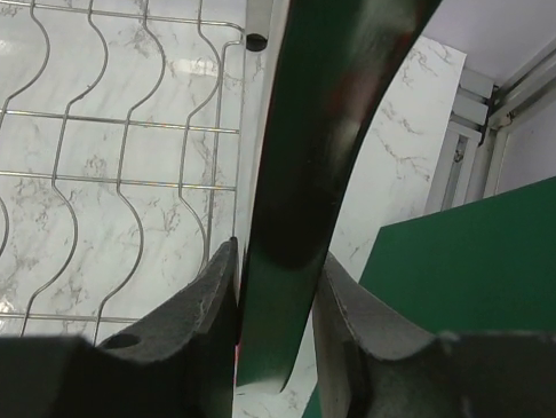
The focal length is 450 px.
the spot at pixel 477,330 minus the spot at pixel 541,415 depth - 153 millimeters
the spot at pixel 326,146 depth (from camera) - 80 millimeters
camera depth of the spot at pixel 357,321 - 84 millimeters
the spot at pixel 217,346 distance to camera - 87 millimeters
